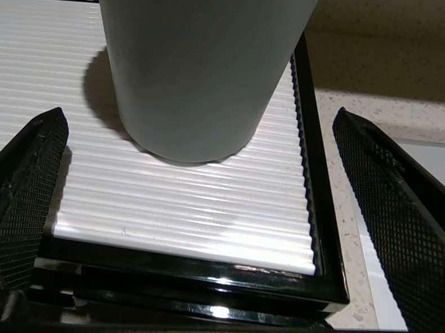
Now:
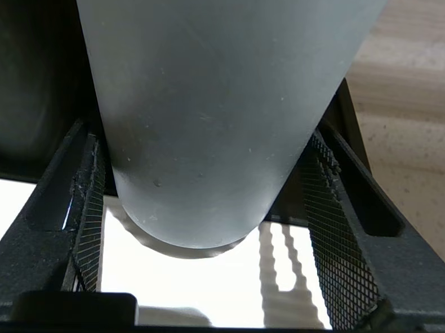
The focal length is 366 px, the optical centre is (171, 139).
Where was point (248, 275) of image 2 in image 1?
hidden
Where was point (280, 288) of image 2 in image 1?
hidden
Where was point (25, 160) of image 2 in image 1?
out of view
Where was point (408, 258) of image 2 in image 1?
on the gripper
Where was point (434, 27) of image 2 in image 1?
out of view
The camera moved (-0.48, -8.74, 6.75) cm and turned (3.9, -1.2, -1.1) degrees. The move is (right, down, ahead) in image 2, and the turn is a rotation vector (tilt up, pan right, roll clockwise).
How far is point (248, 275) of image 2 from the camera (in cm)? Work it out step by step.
In image 1: hidden, so can't triangulate
Depth ≈ 12.8 cm
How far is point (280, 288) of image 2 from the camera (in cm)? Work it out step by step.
In image 1: hidden, so can't triangulate
Depth ≈ 12.5 cm
